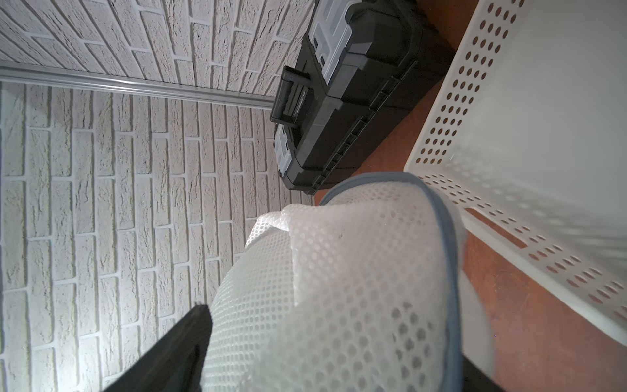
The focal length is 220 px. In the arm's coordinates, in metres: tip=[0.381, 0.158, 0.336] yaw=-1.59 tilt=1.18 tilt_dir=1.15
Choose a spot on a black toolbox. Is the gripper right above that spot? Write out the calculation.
Black toolbox: at (349, 101)
Spot straight below the gripper: (595, 234)
Error right in the image ≈ -0.228 m
Error up in the image ≈ 0.164 m
Image right, in the arm's axes = (cos(yaw), sin(yaw)) = (cos(-1.59), sin(-1.59)) = (-0.019, -1.000)
Image up, in the arm's axes = (-sin(yaw), cos(yaw)) = (1.000, -0.019)
Move = error right × image right + error up × image up = -0.228 × (-0.019, -1.000) + 0.164 × (1.000, -0.019) = (0.168, 0.225) m
New position = tip + move = (0.381, 0.158) + (0.168, 0.225) = (0.549, 0.383) m
Distance to move = √(0.168² + 0.225²) = 0.281 m
Lined up (within 0.02 m)? 0.281 ≥ 0.02, so no
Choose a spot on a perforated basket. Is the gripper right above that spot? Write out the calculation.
Perforated basket: at (475, 101)
Spot straight below the gripper: (595, 234)
Error right in the image ≈ -0.114 m
Error up in the image ≈ 0.151 m
Image right, in the arm's axes = (cos(yaw), sin(yaw)) = (cos(-1.59), sin(-1.59)) = (-0.019, -1.000)
Image up, in the arm's axes = (-sin(yaw), cos(yaw)) = (1.000, -0.019)
Move = error right × image right + error up × image up = -0.114 × (-0.019, -1.000) + 0.151 × (1.000, -0.019) = (0.153, 0.111) m
New position = tip + move = (0.381, 0.158) + (0.153, 0.111) = (0.534, 0.269) m
Distance to move = √(0.153² + 0.111²) = 0.189 m
Lined up (within 0.02 m)? 0.189 ≥ 0.02, so no
